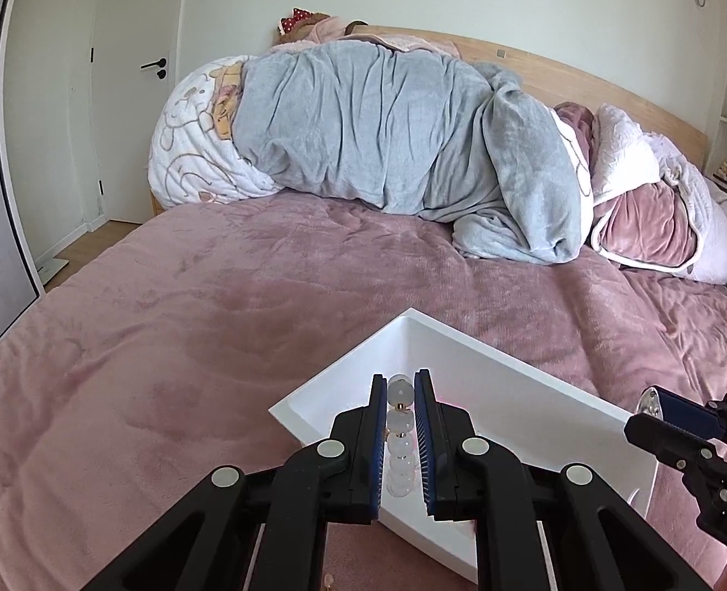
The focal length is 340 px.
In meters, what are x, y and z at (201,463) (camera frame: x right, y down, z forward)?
(-0.166, 0.165, 0.282)

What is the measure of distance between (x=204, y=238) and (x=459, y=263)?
50.0 centimetres

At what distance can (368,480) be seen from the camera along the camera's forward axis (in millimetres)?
74

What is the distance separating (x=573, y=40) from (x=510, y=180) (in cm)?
93.7

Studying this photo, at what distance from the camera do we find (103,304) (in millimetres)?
415

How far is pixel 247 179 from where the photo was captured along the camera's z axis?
745mm

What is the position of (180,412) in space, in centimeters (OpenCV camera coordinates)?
(-20.7, 12.8, 32.4)

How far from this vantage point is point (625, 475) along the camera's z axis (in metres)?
0.21

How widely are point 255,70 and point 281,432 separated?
2.601 ft

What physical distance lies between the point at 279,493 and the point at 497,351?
0.28 meters

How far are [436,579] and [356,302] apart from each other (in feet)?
1.30

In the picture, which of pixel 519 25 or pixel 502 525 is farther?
pixel 519 25

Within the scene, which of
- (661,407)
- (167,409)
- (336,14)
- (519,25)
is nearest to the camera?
(661,407)

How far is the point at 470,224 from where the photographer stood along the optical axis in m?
0.67

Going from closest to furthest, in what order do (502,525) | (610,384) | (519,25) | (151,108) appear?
(502,525) < (610,384) < (519,25) < (151,108)

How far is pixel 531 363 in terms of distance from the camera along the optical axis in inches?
15.71

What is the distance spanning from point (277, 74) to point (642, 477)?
3.088ft

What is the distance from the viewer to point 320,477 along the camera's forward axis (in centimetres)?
7.1

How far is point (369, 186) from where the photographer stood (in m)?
0.76

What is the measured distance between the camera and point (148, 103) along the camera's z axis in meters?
1.36

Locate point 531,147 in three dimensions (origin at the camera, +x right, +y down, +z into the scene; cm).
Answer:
(31.6, -28.7, 54.8)

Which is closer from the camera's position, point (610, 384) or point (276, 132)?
point (610, 384)

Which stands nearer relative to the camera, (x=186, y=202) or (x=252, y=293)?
(x=252, y=293)
